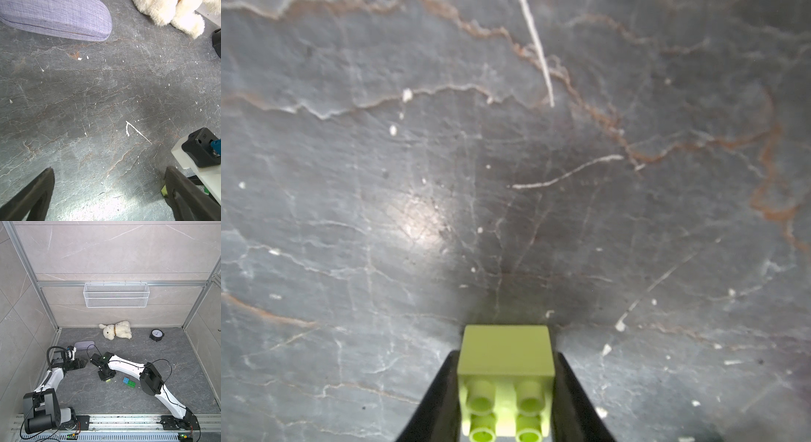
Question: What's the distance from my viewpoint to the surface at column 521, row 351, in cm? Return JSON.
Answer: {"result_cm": 8.5}

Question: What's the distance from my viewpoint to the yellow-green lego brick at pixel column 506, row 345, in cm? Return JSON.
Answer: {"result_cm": 8.7}

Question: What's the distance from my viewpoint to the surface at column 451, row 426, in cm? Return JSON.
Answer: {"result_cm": 7.2}

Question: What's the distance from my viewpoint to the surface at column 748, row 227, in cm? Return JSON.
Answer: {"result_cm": 8.2}

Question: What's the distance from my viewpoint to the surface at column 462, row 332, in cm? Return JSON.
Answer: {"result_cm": 9.8}

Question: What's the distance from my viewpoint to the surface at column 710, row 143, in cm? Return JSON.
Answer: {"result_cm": 7.1}

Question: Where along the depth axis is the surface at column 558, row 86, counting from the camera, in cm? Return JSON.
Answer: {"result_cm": 6.5}

